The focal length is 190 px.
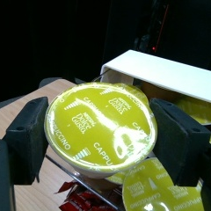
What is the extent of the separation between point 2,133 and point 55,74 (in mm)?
1365

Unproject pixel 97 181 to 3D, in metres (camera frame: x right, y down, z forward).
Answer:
(-0.007, 0.062, 0.156)

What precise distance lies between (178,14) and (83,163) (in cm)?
175.8

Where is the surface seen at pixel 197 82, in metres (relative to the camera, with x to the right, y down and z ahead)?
(0.089, -0.023, 0.199)

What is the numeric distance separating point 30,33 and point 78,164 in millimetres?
1496

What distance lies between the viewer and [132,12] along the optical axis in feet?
4.17

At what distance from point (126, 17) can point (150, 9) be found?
25.70 inches

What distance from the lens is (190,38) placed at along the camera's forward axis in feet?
5.01

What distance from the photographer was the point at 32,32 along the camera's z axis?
1.36m

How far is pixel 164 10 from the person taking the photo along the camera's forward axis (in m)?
1.74

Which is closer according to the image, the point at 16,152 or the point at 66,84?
the point at 16,152

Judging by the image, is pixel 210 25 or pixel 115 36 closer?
pixel 115 36

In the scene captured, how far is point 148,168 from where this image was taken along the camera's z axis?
0.488 feet

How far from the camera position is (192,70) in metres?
0.22

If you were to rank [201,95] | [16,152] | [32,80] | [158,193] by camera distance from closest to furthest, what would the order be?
1. [16,152]
2. [158,193]
3. [201,95]
4. [32,80]

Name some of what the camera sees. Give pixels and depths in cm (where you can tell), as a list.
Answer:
- red sachets [76,200]: 24.4 cm
- yellow-lidded coffee capsule [100,129]
- white box [178,79]: 20.1 cm

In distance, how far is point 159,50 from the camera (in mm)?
1847

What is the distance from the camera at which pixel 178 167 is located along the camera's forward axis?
8.0cm
